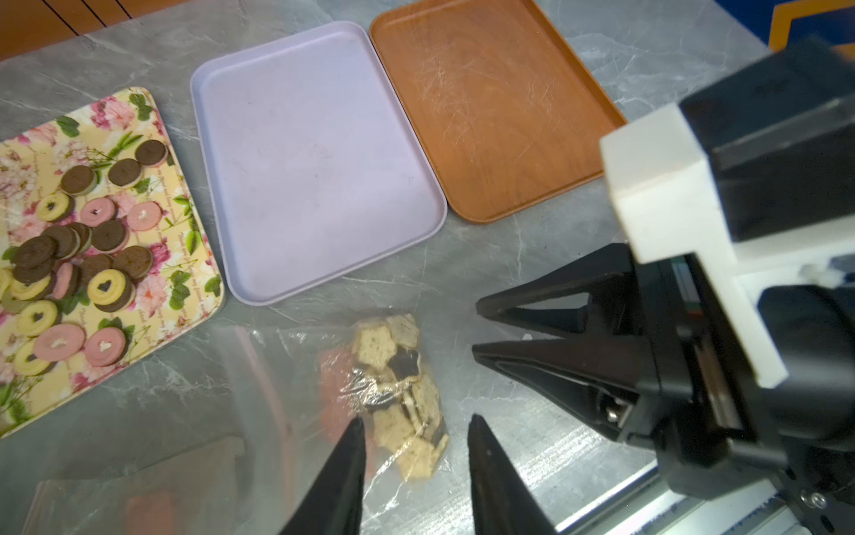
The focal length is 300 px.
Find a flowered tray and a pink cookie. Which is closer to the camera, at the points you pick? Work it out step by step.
Flowered tray: pixel (96, 136), depth ≈ 34.4 cm
Pink cookie: pixel (105, 346), depth ≈ 26.1 cm
Depths: 26.1 < 34.4
Answer: pink cookie
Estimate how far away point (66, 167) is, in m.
0.330
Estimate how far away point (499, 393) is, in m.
0.259
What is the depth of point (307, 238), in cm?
30.3
